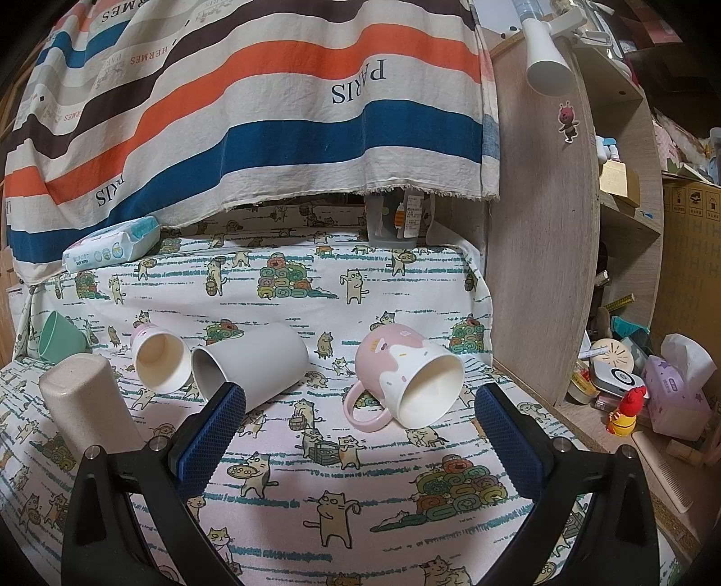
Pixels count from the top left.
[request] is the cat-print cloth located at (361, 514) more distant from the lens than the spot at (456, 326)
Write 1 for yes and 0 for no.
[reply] 0
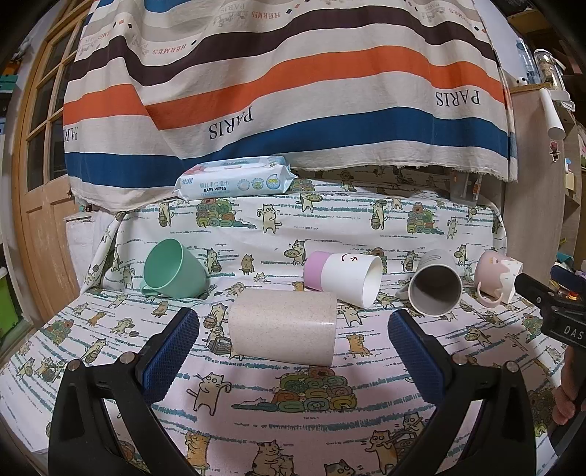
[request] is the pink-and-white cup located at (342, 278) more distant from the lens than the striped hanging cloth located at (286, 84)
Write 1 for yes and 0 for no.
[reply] 0
